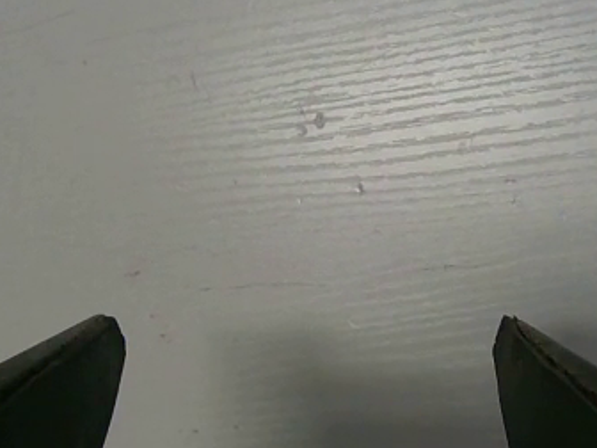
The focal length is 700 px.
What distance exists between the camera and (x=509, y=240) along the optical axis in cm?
18.3

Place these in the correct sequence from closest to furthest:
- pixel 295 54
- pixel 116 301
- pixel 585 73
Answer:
pixel 585 73
pixel 295 54
pixel 116 301

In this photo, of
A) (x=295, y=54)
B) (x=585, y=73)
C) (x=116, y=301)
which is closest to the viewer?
(x=585, y=73)

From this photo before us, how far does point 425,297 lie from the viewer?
0.190 metres

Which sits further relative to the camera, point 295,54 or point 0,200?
point 0,200

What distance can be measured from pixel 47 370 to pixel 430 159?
0.115m

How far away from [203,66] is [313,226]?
58 mm

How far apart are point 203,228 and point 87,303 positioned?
4.8 centimetres

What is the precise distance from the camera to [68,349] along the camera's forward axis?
12.3cm

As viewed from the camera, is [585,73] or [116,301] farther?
[116,301]

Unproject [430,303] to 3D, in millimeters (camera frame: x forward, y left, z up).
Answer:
(190, -37, -22)

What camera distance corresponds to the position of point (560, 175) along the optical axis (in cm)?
17.8

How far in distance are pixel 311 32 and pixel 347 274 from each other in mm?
69

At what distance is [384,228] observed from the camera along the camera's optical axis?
193 millimetres

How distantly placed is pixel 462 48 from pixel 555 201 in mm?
47

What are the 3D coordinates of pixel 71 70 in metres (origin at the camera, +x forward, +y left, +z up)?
(0.224, 0.071, 0.048)

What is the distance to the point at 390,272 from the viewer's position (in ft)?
0.634

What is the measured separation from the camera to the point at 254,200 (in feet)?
0.674

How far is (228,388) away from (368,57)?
10.5 cm

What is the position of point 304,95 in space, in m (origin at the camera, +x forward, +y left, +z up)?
(0.200, -0.002, 0.036)

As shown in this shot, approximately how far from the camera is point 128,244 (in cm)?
21.9

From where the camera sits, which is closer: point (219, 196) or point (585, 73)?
point (585, 73)

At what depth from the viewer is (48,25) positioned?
0.743 feet
